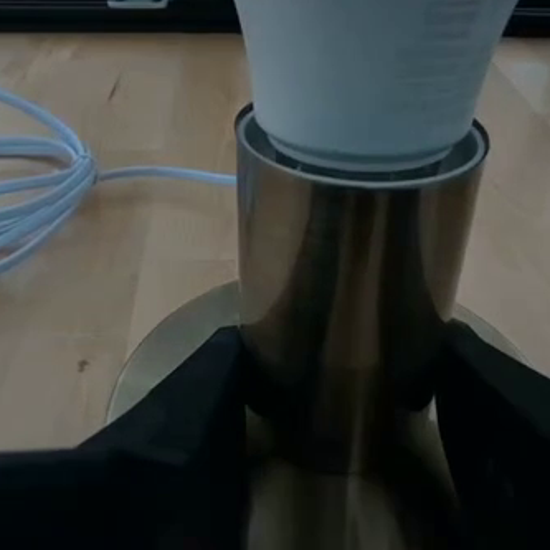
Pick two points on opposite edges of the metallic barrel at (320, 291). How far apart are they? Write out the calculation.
Physical size ≈ 3.4 cm
Opposite edges: (242, 286), (452, 301)
Size in the image = √((452 − 242)² + (301 − 286)²) = 211 px
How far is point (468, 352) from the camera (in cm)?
9.0
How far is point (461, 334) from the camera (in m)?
0.10
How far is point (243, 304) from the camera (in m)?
0.09
